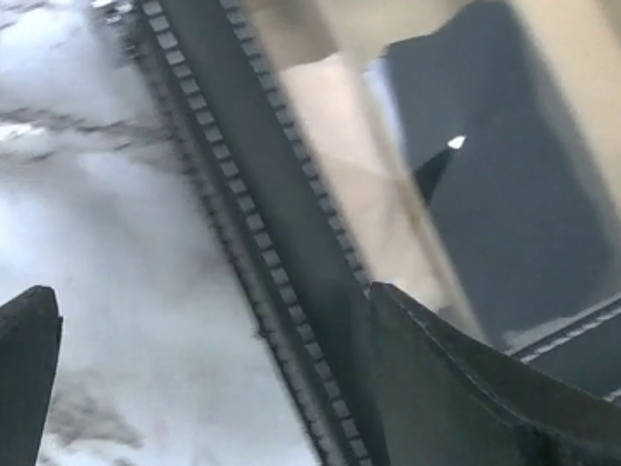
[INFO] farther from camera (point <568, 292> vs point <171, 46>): Point <568, 292>.
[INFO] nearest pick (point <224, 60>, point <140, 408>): Point <224, 60>.
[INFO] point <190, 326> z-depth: 26.4 cm.
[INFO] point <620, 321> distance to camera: 18.8 cm.
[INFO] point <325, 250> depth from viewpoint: 17.2 cm.
